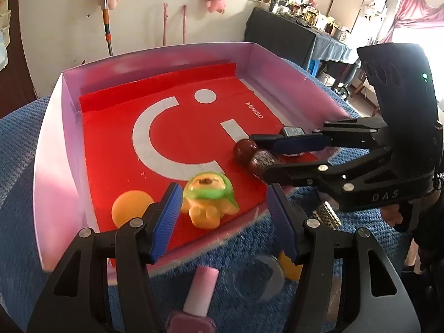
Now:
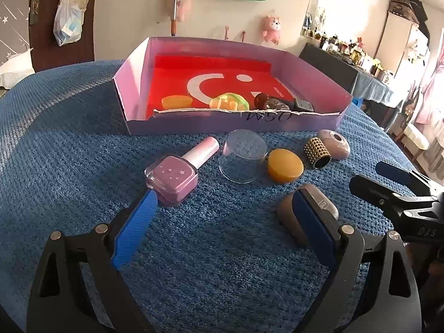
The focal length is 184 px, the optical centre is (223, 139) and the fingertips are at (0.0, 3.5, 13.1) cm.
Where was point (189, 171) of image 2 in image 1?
[207, 328]
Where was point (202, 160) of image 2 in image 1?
[209, 302]
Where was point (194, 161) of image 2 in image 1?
[203, 310]
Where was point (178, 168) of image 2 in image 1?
[194, 329]
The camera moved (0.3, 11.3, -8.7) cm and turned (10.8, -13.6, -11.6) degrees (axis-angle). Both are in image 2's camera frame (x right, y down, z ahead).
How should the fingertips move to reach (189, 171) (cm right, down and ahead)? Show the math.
Same point in image 1: (207, 328)
Lens distortion: too large to triangulate
Depth by eye ≈ 14.0 cm
Right of the camera = (x - centre x) * depth / focal length = (189 - 223) * 14.0 / 184 = -2.6 cm
Down from the camera = (y - centre y) * depth / focal length = (171 - 139) * 14.0 / 184 = 2.4 cm
From the fingertips = (right, down, depth) - fingertips = (-2.6, 2.4, 14.0) - (0.0, 3.5, 13.1) = (-2.6, -1.1, 0.9) cm
Would closing now pinch that exact spot? maybe
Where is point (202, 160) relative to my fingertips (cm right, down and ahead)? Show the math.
Same point in image 1: (209, 302)
Lens distortion: too large to triangulate
Depth by eye ≈ 16.0 cm
Right of the camera = (x - centre x) * depth / focal length = (202 - 223) * 16.0 / 184 = -1.8 cm
Down from the camera = (y - centre y) * depth / focal length = (160 - 139) * 16.0 / 184 = 1.8 cm
From the fingertips = (right, down, depth) - fingertips = (-1.8, 1.8, 16.0) - (0.0, 3.5, 13.1) = (-1.8, -1.7, 2.9) cm
Would closing now pinch that exact spot? no
